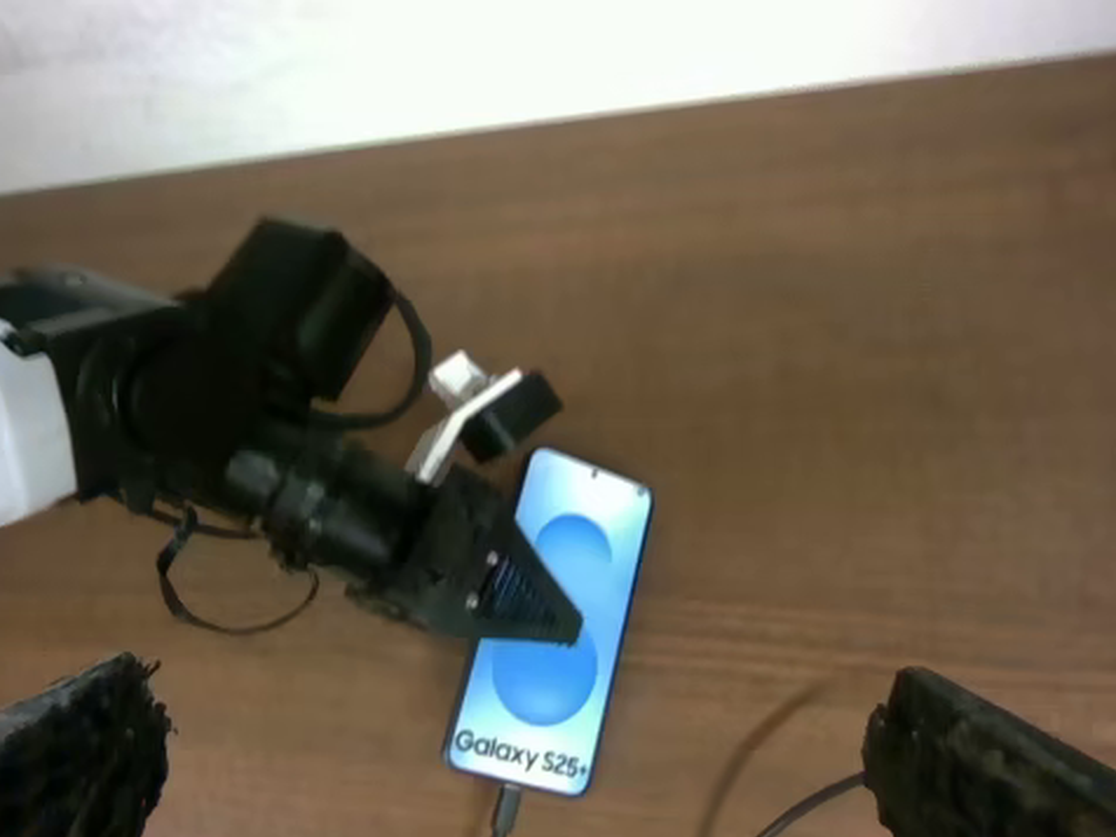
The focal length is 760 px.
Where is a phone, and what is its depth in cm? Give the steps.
Position in the image: (538, 688)
Edges: (512, 780), (591, 464)
Size in pixels = sqrt((591 - 512)^2 + (780 - 464)^2) = 326 px
True size ≈ 16.9 cm
Depth = focal length * true size / size in pixels = 760 * 16.9 / 326 = 39.4 cm
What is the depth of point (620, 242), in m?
0.532
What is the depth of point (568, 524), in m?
0.421
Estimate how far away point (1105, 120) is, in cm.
48.6
